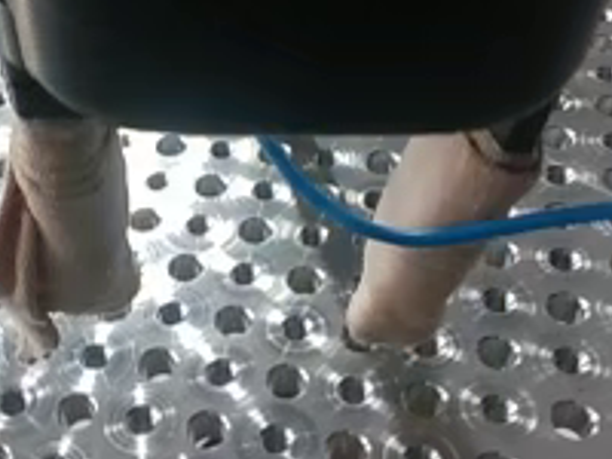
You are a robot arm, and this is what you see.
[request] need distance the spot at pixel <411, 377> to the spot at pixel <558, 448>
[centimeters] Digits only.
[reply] 3.1
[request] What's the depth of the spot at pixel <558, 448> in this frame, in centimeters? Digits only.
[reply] 18.5
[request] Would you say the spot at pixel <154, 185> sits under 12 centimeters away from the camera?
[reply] no
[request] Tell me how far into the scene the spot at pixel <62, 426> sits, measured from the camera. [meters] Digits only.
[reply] 0.188
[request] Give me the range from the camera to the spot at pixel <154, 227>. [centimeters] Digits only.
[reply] 22.7
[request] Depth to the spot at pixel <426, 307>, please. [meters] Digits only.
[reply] 0.164
